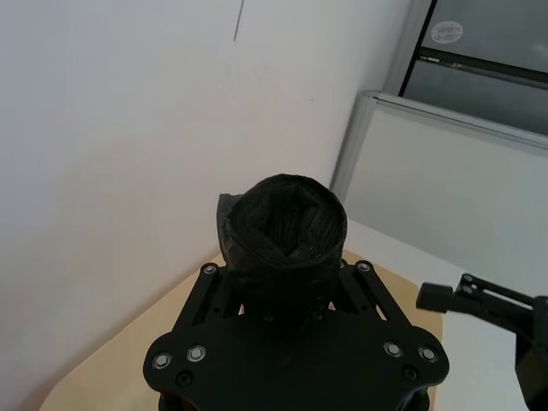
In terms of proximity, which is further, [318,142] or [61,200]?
[318,142]

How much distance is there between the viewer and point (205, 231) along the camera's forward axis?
0.35 metres

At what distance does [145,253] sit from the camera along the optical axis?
280 mm

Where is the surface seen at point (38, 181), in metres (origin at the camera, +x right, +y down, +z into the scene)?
(-0.125, -0.014, 0.178)

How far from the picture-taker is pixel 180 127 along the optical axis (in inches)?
10.00

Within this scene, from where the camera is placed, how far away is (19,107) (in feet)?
0.51

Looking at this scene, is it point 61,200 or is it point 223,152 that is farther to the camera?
point 223,152

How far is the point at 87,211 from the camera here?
0.698 ft

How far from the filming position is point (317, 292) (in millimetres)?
127

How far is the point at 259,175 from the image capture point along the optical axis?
1.322ft

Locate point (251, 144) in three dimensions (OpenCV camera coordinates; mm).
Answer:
(-23, -66, 356)

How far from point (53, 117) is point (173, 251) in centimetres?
16.9

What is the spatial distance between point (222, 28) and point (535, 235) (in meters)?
0.64

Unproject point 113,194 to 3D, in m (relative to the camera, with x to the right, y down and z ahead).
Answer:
(-0.107, -0.008, 0.225)

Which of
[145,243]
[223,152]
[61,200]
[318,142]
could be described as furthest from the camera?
[318,142]

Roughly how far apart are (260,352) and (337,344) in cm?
2.7

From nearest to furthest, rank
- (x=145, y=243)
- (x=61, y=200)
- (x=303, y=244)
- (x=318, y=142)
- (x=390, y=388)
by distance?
(x=390, y=388), (x=303, y=244), (x=61, y=200), (x=145, y=243), (x=318, y=142)

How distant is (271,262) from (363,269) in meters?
0.06

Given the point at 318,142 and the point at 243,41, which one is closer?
the point at 243,41

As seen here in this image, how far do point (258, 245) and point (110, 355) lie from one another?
0.691 feet

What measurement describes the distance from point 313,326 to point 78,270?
0.18 metres

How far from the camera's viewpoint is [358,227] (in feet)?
2.07

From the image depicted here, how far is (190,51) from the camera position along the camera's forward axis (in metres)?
0.23
